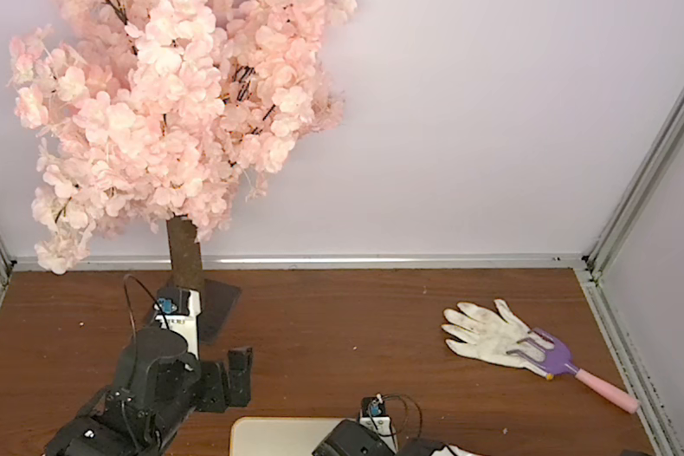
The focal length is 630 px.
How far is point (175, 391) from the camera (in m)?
0.609
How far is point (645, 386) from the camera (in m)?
1.103
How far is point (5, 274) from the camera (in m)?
1.271
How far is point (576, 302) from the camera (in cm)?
118.3
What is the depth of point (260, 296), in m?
1.195
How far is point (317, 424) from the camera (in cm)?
100.0
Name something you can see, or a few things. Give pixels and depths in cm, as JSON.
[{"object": "purple pink toy rake", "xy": [558, 362], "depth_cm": 106.5}, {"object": "white work glove", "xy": [474, 330], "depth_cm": 112.3}, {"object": "pink cherry blossom tree", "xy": [157, 132], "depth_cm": 65.9}]
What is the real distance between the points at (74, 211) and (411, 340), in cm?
61.2
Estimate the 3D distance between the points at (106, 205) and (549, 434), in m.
0.763
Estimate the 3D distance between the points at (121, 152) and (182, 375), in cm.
25.4
